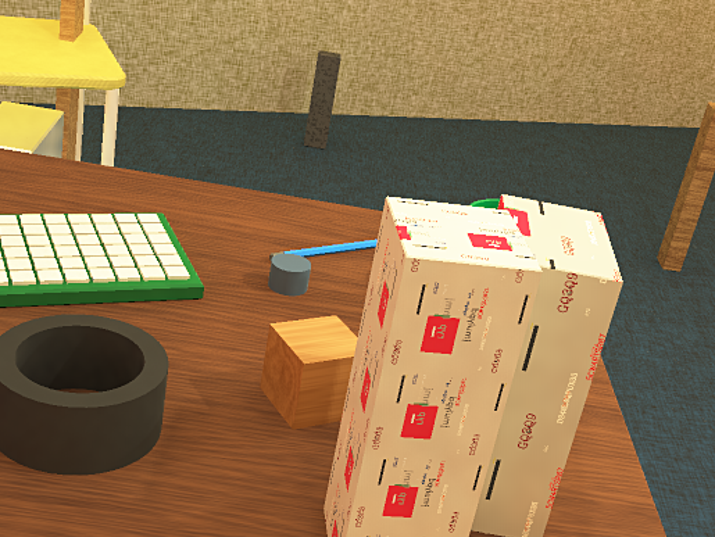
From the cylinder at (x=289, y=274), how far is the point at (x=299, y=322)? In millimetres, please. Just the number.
136
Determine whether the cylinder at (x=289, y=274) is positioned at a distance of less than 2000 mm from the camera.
Yes.
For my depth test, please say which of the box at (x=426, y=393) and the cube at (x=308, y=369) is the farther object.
cube
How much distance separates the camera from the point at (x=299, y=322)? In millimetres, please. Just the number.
747
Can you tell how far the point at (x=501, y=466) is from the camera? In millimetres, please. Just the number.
638
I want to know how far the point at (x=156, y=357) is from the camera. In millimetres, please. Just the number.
684
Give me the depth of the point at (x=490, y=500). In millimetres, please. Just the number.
649
